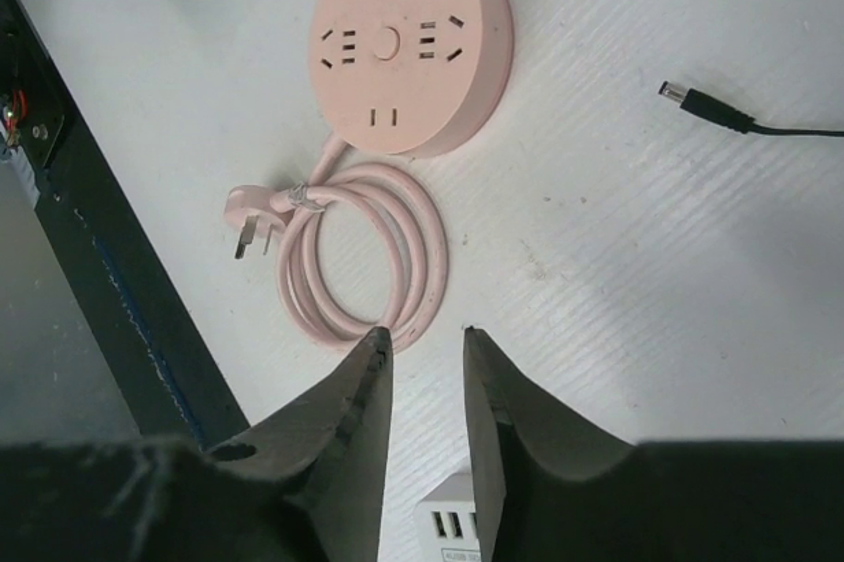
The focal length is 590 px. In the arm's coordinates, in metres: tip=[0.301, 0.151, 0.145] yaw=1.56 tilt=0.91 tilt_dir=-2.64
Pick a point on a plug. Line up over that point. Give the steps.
Plug: at (252, 215)
Going straight down, the gripper lands at: (590, 280)
Gap right in the image ≈ -0.183 m
Gap up in the image ≈ 0.026 m
Image right, in the arm's axes = (cos(yaw), sin(yaw)) = (cos(1.56), sin(1.56)) = (0.011, 1.000)
Image up, in the arm's axes = (-sin(yaw), cos(yaw)) = (-1.000, 0.011)
Move = gap right × image right + gap up × image up = -0.183 × (0.011, 1.000) + 0.026 × (-1.000, 0.011) = (-0.028, -0.183) m
Target = tip + move = (0.301, 0.151) + (-0.028, -0.183) = (0.273, -0.032) m
Distance to move = √((-0.028)² + (-0.183)²) = 0.185 m
Lined up to begin with (within 0.02 m)? 0.185 ≥ 0.02, so no
